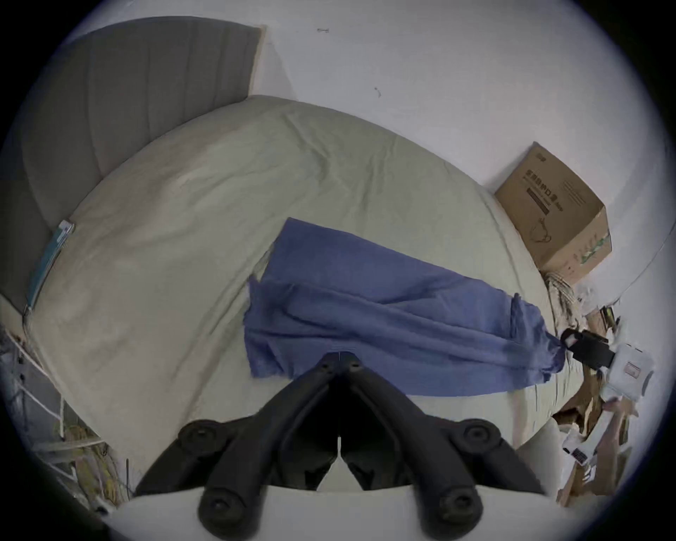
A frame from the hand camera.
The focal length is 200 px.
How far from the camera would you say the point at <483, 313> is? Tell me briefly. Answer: The camera is separated from the point at <483, 313> by 28.0 centimeters.
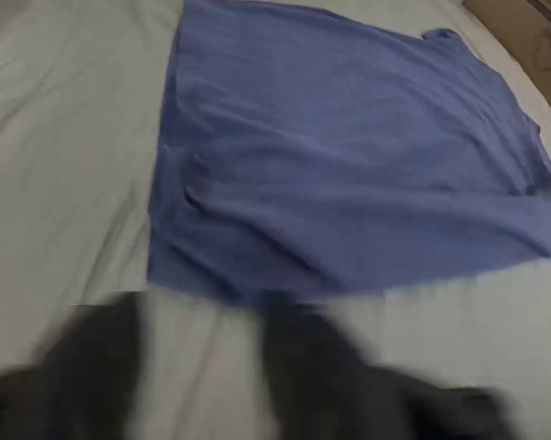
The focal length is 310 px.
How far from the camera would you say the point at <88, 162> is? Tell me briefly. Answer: The camera is separated from the point at <88, 162> by 19.4 centimeters.
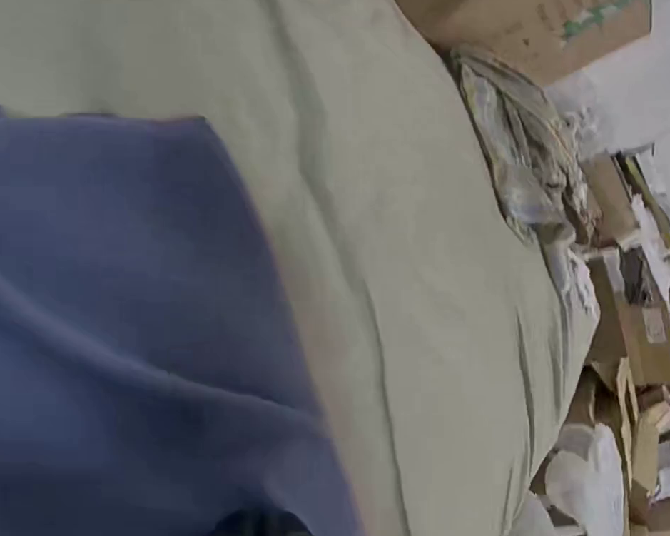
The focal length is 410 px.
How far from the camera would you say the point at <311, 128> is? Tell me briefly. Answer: The camera is separated from the point at <311, 128> by 22.8 centimeters.
